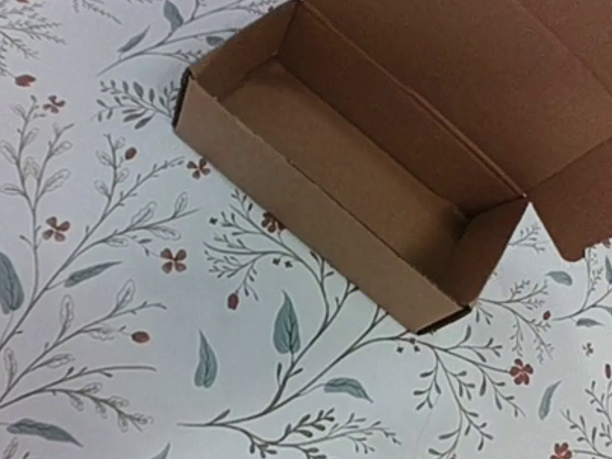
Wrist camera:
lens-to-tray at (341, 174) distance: 303 millimeters
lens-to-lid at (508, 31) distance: 210 millimeters
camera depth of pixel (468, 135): 273 millimeters
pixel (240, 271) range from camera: 262 millimeters
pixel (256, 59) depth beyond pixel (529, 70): 79 millimeters
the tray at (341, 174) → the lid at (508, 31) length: 130 millimeters
